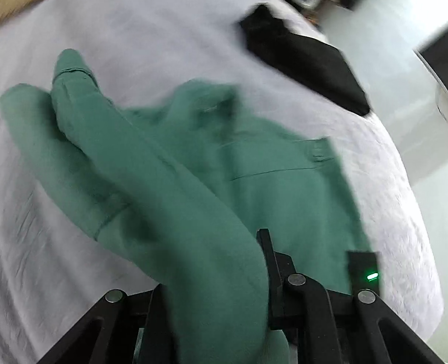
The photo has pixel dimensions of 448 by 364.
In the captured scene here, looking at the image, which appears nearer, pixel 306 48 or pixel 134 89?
pixel 134 89

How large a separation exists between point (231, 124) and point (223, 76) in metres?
0.140

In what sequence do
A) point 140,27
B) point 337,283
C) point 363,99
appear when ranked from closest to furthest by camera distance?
point 337,283 → point 140,27 → point 363,99

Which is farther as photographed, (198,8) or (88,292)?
(198,8)

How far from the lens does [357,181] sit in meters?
0.422

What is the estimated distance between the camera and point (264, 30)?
43.8 cm

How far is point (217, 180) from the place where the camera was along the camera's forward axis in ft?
0.912

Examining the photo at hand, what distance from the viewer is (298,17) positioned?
2.522 ft

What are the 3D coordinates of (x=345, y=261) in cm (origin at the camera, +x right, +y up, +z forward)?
(18.2, -12.3, 29.2)

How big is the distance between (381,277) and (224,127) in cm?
41.9

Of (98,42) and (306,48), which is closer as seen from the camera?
(98,42)

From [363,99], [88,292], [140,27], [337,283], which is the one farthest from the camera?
[363,99]

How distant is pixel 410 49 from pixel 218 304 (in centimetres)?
174.0

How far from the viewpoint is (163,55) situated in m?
0.366

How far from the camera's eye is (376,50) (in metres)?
1.128

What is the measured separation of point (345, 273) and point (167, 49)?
50.5 cm

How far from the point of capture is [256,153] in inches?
12.47

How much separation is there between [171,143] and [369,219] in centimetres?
40.4

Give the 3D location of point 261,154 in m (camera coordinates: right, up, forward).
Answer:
(0.054, 0.039, 0.320)

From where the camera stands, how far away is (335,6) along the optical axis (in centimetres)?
125.0

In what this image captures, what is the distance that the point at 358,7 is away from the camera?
1096 millimetres

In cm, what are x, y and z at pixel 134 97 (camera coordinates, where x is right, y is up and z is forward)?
(-13.7, 12.6, 30.7)

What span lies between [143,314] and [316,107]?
51.8 cm
